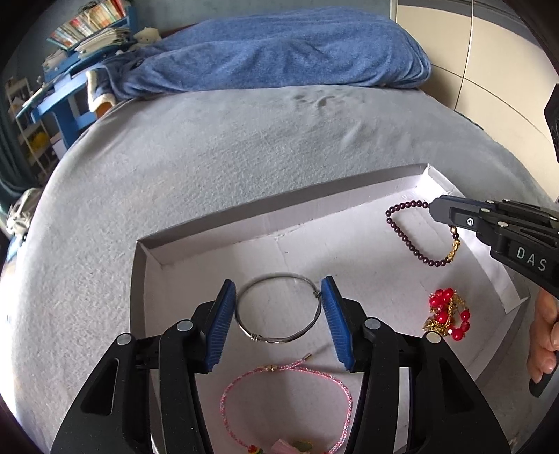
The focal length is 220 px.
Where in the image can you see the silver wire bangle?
(280, 309)

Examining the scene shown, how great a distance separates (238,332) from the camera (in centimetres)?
12.9

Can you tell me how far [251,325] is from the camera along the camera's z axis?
0.432 ft

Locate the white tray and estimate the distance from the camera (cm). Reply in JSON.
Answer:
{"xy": [196, 241], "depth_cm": 15.5}

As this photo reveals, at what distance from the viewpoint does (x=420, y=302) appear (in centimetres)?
13.4

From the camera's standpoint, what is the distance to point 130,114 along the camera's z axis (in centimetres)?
45.2

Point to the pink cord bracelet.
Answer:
[285,402]

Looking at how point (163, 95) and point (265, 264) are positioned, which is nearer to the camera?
point (265, 264)

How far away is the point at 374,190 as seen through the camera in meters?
0.188

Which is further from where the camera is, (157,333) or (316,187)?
(316,187)

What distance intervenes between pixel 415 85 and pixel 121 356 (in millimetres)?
1077

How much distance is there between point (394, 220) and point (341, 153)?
0.436 ft

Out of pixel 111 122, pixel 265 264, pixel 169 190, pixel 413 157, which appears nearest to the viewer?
pixel 265 264

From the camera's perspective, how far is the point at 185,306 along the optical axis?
0.139 metres

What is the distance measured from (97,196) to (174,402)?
31.7 centimetres

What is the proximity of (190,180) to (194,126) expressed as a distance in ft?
0.576

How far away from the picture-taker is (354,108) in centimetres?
40.4

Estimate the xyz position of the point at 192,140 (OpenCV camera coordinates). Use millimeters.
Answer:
(-140, -145, 305)

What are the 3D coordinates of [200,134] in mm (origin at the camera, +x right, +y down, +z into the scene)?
(-132, -160, 317)

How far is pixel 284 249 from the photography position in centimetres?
17.0
